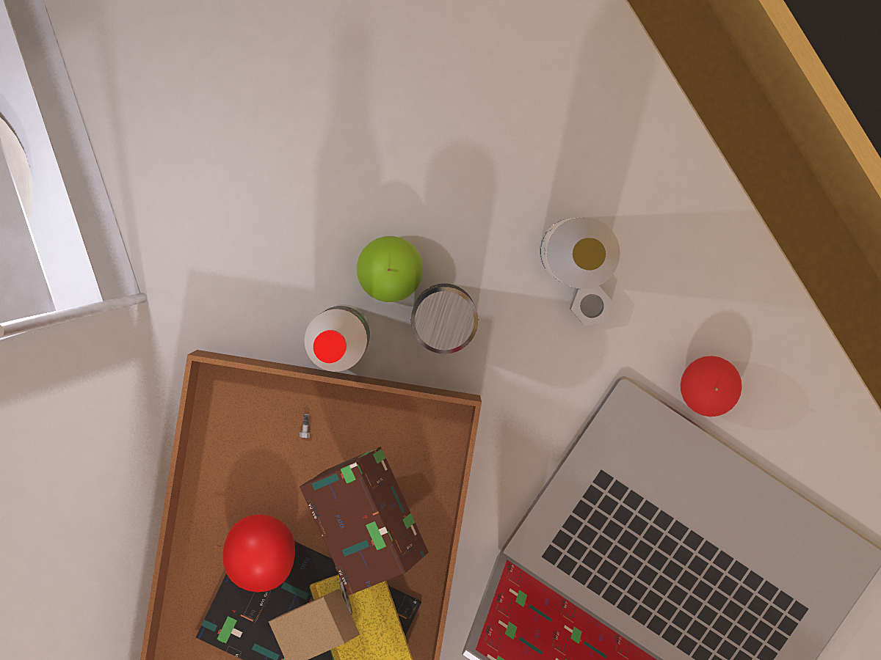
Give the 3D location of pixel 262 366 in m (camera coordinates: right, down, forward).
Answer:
(-0.180, 0.037, 1.857)

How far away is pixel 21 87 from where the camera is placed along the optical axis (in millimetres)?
1698

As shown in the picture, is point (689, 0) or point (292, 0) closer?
point (292, 0)

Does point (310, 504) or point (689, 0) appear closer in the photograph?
point (310, 504)

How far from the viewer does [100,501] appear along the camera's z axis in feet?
6.35

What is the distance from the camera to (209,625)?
6.331ft

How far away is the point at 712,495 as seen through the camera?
1.92 m

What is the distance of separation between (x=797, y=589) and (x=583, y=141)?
0.52 m

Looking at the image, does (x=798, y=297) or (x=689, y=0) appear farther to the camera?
(x=689, y=0)

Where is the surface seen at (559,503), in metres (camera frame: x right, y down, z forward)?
(0.124, 0.181, 1.923)

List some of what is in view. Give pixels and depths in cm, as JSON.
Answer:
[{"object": "bottle", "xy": [580, 252], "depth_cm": 169.9}]

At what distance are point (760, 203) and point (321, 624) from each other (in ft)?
3.06

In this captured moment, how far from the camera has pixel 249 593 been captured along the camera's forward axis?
1928 mm

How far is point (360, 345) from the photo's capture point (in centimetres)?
177.6

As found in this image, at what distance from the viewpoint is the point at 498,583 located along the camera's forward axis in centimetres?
186.8

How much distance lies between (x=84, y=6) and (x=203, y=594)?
2.053ft

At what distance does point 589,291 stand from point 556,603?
325 millimetres

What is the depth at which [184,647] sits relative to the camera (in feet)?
6.37
